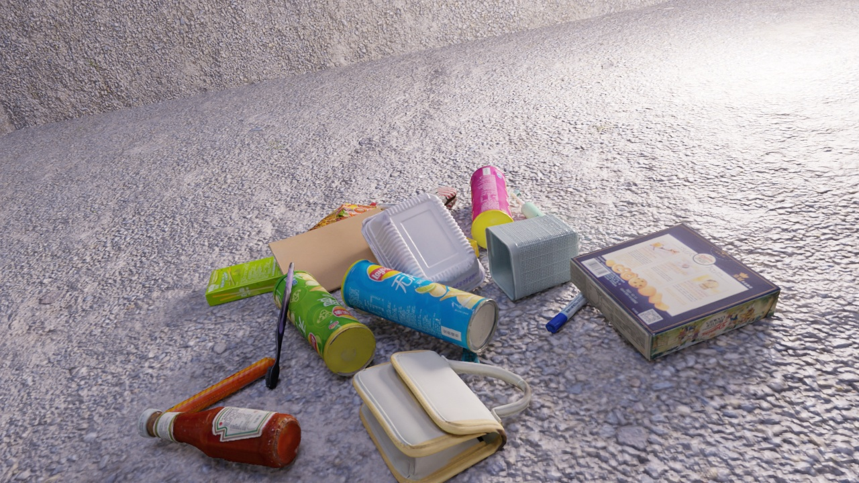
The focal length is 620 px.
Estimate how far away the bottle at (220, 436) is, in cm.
70.5
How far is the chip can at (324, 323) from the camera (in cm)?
86.6
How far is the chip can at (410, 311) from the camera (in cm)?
81.2
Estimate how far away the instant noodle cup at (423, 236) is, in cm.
90.4
